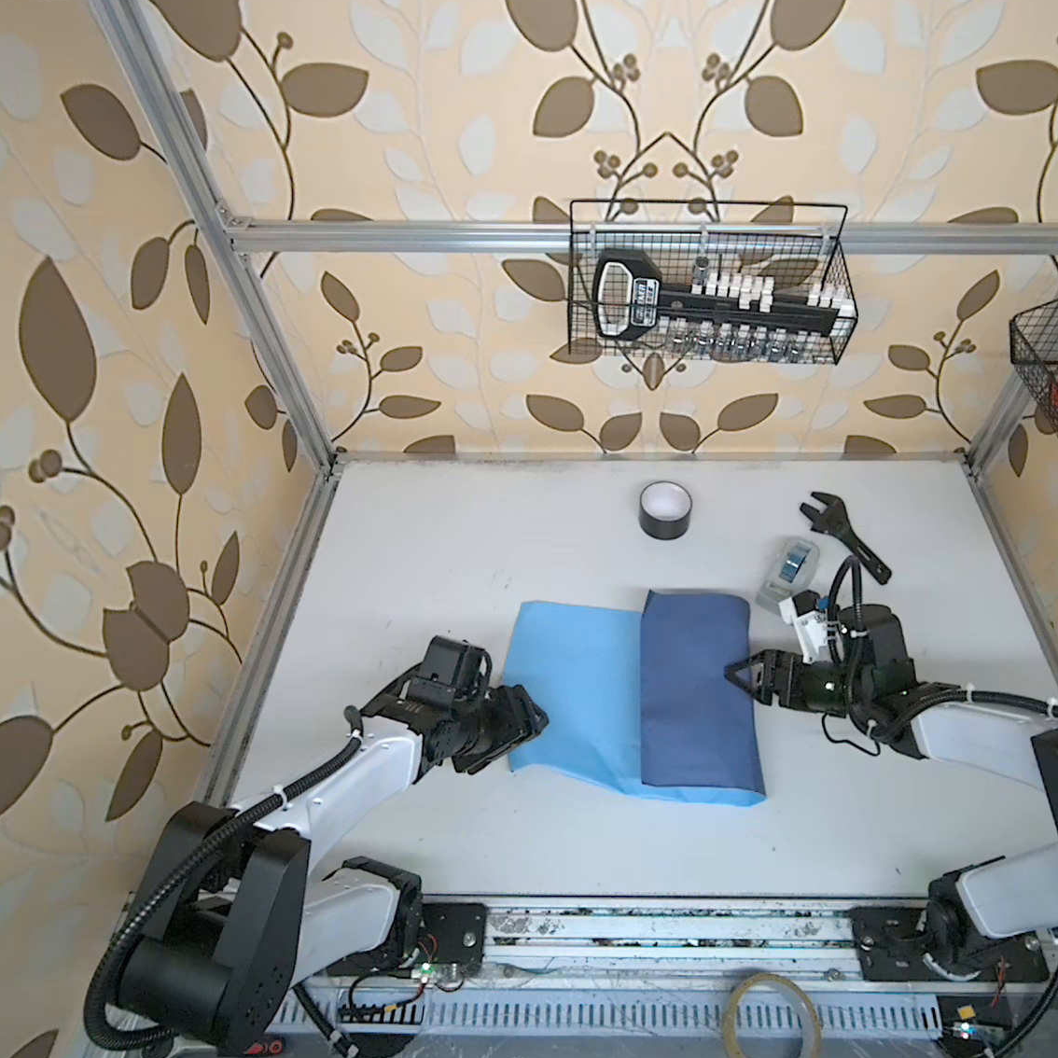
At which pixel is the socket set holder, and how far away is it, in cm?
(712, 315), 87.2 cm
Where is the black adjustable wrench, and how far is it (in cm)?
(829, 514), 113.1 cm
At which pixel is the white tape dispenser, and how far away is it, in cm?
(794, 564), 102.1 cm
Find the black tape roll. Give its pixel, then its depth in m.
(664, 507), 1.146 m
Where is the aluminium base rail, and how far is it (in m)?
(533, 948), 0.764 m
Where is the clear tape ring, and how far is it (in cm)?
(810, 1017), 67.9 cm
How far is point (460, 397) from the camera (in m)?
1.167
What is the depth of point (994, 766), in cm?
57.8
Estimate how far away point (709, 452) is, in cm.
126.0
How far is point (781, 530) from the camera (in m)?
1.127
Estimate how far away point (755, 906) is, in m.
0.780
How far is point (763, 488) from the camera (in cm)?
118.4
